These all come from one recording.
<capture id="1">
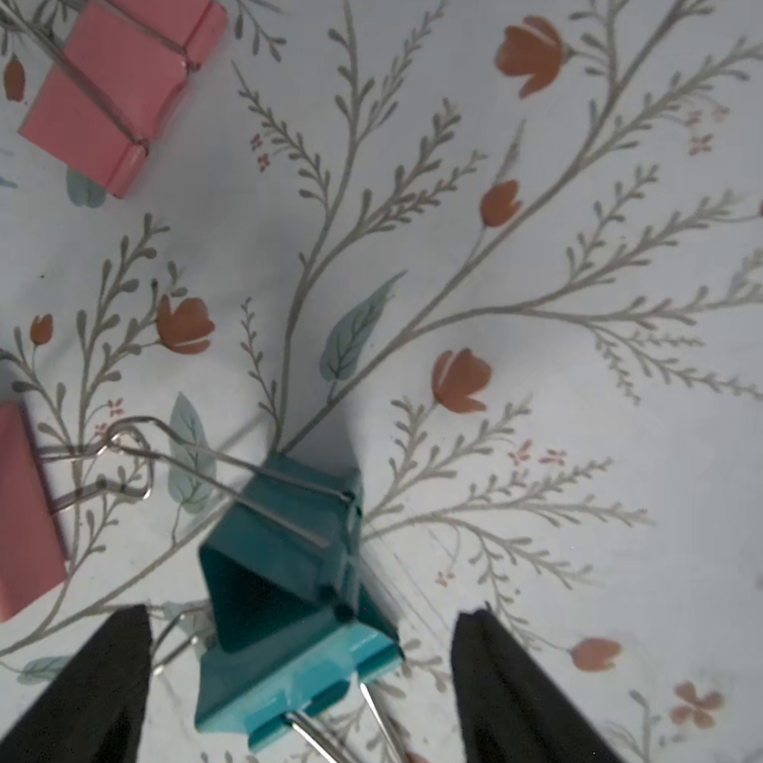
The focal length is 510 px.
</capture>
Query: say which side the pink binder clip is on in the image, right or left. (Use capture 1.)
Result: left
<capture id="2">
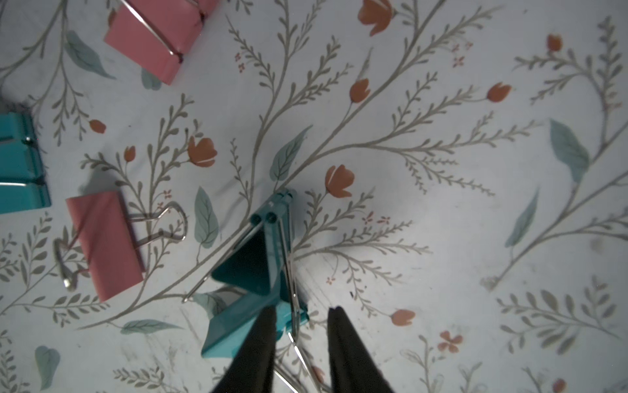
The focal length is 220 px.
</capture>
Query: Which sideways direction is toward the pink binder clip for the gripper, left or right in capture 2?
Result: left
